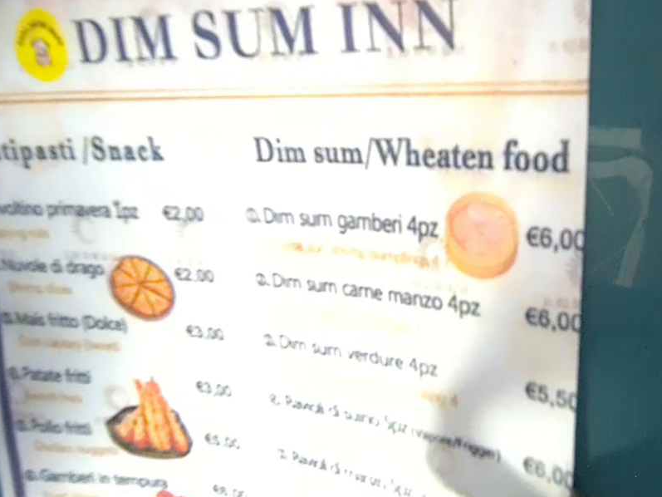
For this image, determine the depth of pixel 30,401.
It's roughly 0.14 meters from the lens.
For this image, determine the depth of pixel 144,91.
It's roughly 0.10 meters from the lens.
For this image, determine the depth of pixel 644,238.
It's roughly 0.07 meters from the lens.
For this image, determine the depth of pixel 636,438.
It's roughly 0.08 meters from the lens.
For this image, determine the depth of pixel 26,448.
It's roughly 0.14 meters from the lens.
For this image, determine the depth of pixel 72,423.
It's roughly 0.13 meters from the lens.
